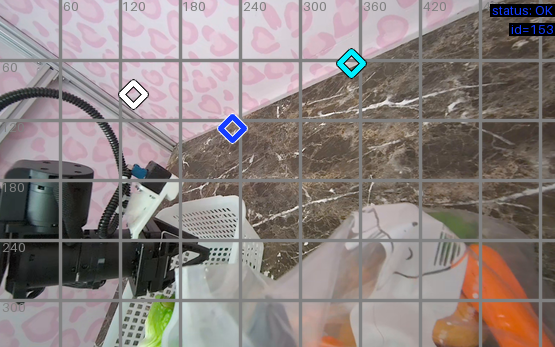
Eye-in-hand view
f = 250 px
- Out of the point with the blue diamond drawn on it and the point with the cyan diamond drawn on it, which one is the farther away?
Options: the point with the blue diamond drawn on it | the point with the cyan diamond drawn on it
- the point with the blue diamond drawn on it
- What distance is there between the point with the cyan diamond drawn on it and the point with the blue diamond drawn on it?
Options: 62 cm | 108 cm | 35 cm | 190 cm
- 35 cm
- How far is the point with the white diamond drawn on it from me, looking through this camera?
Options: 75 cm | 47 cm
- 75 cm
